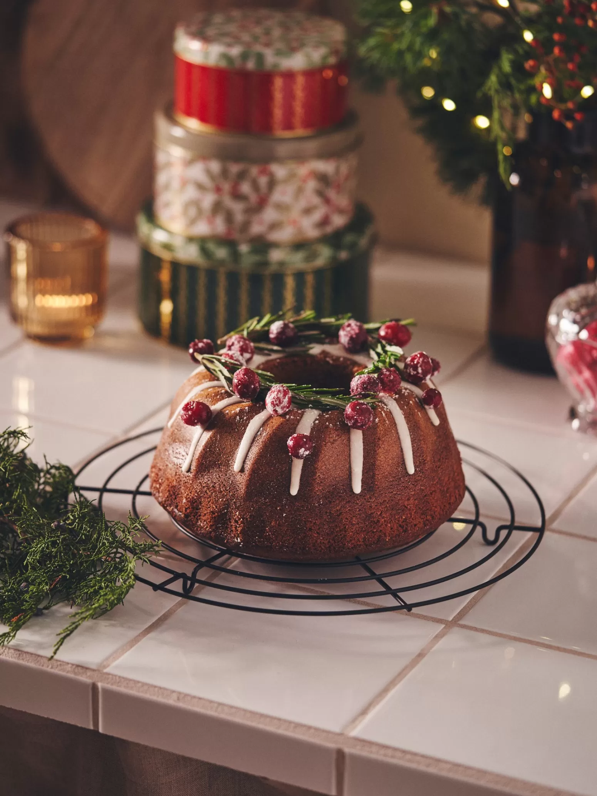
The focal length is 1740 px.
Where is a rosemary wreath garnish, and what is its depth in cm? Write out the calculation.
Location: (303, 344)
Opposite edges: (197, 357), (402, 355)
Apparent span = √((402 - 197)² + (357 - 355)²) = 205 px
True span ≈ 14.3 cm
Depth = focal length · true span / apparent span = 1740 · 14.3 / 205 = 121.4 cm
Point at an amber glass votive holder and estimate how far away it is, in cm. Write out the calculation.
Location: (56, 275)
Opposite edges: (52, 212), (61, 341)
Apparent span = √((61 - 52)² + (341 - 212)²) = 129 px
True span ≈ 11.7 cm
Depth = focal length · true span / apparent span = 1740 · 11.7 / 129 = 157.8 cm
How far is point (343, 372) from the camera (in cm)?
122.5
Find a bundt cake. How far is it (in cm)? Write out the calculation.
Location: (308, 441)
Opposite edges: (158, 446), (454, 438)
Apparent span = √((454 - 158)² + (446 - 438)²) = 296 px
True span ≈ 19.9 cm
Depth = focal length · true span / apparent span = 1740 · 19.9 / 296 = 117.0 cm
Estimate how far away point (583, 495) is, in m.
1.32
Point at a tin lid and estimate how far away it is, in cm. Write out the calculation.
Location: (256, 249)
Opposite edges: (140, 243), (369, 246)
Apparent span = √((369 - 140)² + (246 - 243)²) = 229 px
True span ≈ 20.4 cm
Depth = focal length · true span / apparent span = 1740 · 20.4 / 229 = 155.0 cm
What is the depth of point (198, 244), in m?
1.54
